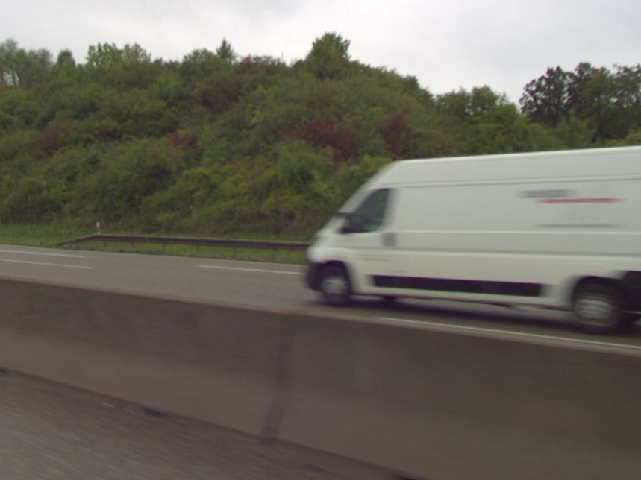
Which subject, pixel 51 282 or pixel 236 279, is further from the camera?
pixel 236 279

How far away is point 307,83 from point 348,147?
28.1ft

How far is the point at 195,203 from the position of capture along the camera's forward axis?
120 ft

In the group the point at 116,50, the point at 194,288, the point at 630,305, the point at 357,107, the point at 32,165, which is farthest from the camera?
the point at 116,50

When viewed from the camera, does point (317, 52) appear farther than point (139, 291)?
Yes

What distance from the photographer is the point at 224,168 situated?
38.0 metres

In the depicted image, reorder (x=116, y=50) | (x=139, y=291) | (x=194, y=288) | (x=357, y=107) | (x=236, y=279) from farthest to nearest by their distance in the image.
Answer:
1. (x=116, y=50)
2. (x=357, y=107)
3. (x=236, y=279)
4. (x=194, y=288)
5. (x=139, y=291)

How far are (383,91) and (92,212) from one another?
58.7 feet

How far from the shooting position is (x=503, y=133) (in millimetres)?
40290

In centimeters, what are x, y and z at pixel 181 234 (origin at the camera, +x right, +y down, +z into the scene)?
(-676, -25, 3571)

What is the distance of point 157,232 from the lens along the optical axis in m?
36.8

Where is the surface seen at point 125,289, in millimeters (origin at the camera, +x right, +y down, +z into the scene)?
(-3838, 954, 14380)

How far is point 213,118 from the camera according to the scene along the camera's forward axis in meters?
47.5

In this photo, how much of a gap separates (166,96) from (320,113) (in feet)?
49.1

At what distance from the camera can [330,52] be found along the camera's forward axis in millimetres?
49804

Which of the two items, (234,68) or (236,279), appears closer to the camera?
(236,279)

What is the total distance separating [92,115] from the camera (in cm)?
5090

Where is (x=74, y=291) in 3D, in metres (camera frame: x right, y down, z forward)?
(-4.59, 0.95, 13.54)

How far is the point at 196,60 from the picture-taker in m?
55.4

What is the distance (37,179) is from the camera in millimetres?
43703

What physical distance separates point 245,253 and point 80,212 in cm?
1643

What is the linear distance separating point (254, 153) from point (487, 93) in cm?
1357

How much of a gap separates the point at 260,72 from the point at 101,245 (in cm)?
2202
